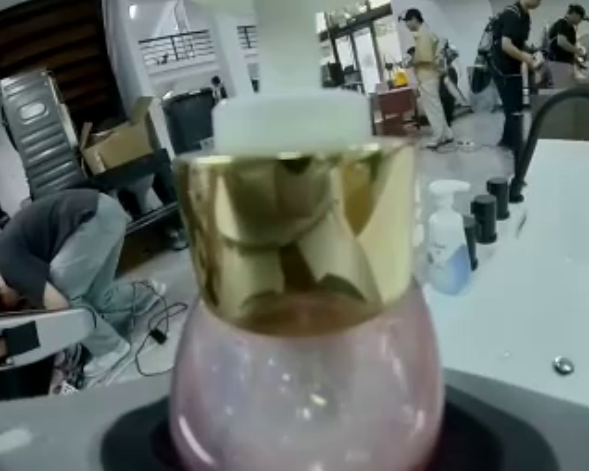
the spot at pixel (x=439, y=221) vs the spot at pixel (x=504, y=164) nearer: spot at pixel (x=439, y=221)
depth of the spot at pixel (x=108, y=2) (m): 2.24
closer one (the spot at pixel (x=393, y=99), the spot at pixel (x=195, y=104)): spot at pixel (x=195, y=104)
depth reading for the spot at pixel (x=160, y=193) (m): 2.85
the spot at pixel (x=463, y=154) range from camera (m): 2.67
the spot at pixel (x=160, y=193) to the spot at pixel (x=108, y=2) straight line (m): 2.24
